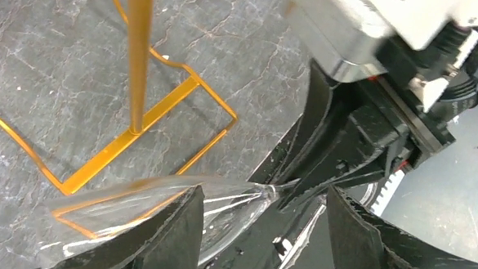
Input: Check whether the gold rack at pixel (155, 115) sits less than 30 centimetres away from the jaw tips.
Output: yep
